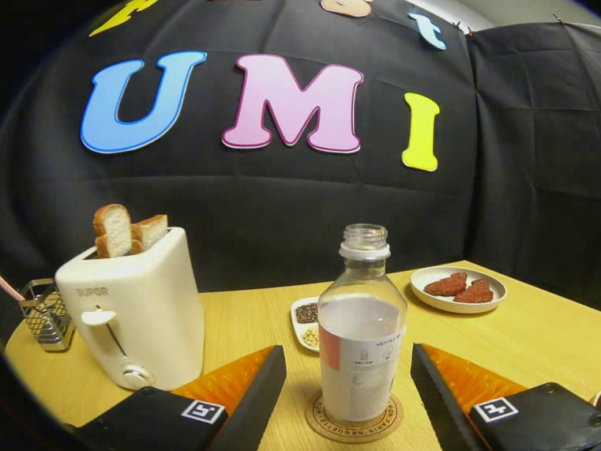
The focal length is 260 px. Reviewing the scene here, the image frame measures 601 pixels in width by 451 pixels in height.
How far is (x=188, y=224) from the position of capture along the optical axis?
1.669 ft

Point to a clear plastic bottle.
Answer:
(362, 328)

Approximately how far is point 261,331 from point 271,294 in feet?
0.45

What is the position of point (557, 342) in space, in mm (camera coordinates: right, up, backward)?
(386, -206, -205)

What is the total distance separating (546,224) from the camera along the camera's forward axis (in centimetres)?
62.7

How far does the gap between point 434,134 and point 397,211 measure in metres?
0.35

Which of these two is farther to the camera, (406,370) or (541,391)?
(406,370)

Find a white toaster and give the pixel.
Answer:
[132, 310]

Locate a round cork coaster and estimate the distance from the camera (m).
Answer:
[353, 422], 0.158 m

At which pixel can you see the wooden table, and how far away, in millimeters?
[552, 336], 226 millimeters

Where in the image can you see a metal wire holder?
(46, 315)

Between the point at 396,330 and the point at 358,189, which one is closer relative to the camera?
the point at 396,330

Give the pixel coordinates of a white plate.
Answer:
(458,290)

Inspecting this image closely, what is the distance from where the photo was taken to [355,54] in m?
0.59

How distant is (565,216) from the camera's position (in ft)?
1.82

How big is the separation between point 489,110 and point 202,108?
108.2cm

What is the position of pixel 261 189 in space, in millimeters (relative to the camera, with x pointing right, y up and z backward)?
(-86, 88, -557)

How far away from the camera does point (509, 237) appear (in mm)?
766

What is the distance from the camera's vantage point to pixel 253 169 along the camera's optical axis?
543 millimetres

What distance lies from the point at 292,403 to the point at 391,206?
62.2 cm

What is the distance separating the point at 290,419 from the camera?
0.18 m

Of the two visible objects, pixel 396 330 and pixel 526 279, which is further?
pixel 526 279

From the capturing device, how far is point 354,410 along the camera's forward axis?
0.508 ft
